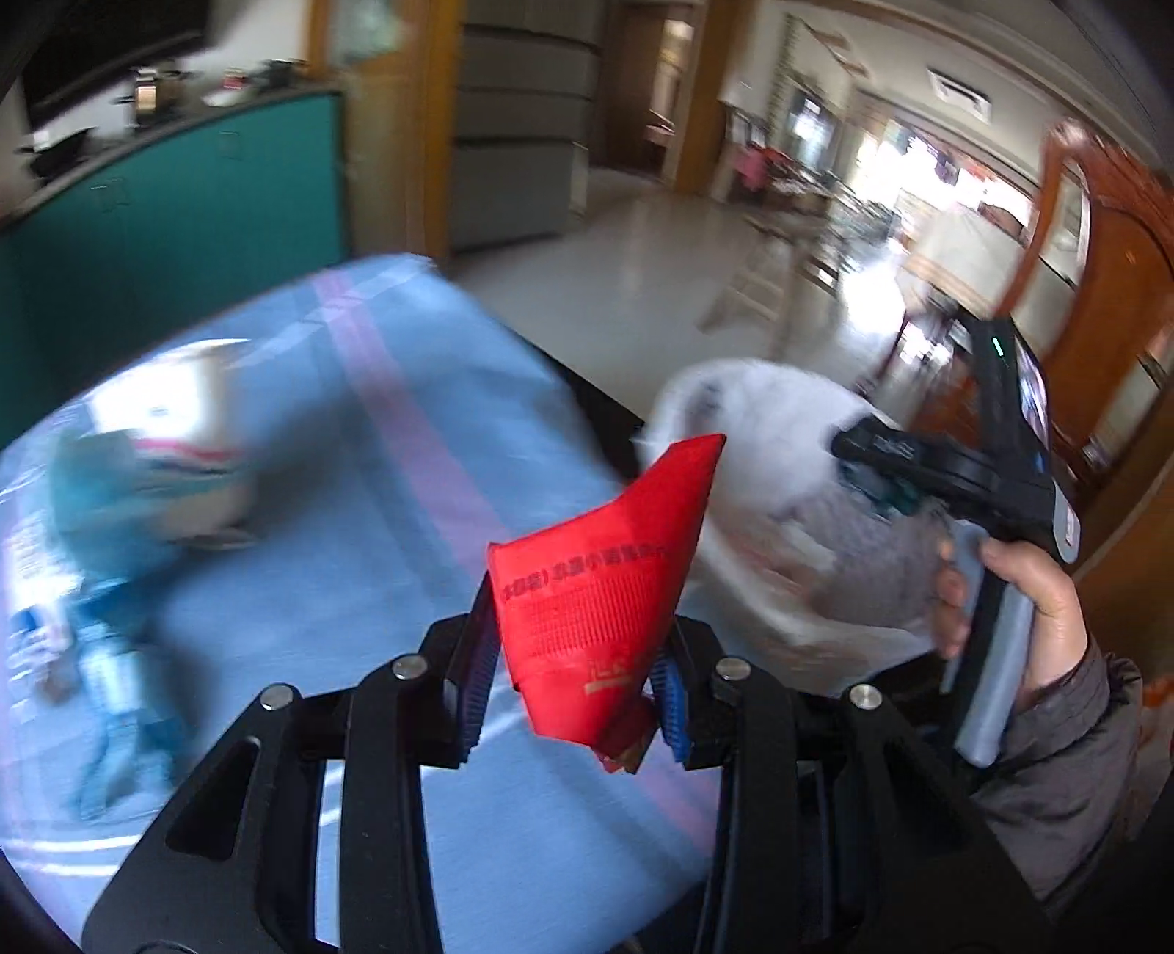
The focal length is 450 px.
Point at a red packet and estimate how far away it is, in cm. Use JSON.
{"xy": [588, 591], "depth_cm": 8.5}
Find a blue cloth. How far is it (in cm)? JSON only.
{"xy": [405, 432], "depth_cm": 24.8}
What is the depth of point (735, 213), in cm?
323.4
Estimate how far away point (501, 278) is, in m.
1.570
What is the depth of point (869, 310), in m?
2.111
